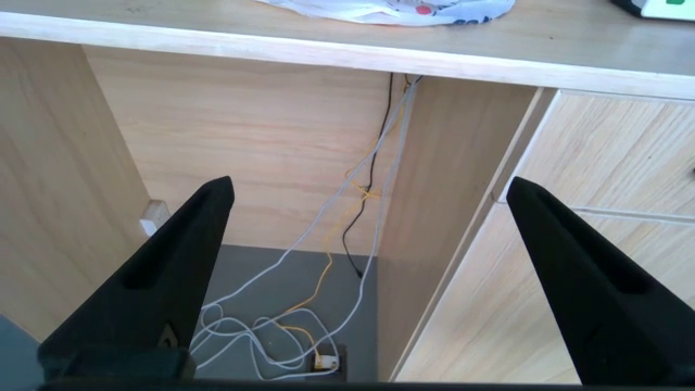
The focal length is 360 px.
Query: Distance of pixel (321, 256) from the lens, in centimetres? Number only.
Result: 122.4
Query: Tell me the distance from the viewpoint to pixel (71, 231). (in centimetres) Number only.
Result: 79.3
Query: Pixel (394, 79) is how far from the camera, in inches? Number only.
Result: 30.4
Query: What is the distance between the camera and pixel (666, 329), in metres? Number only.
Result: 0.072
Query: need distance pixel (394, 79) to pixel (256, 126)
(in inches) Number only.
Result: 14.0
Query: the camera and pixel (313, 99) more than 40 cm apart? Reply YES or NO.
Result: YES
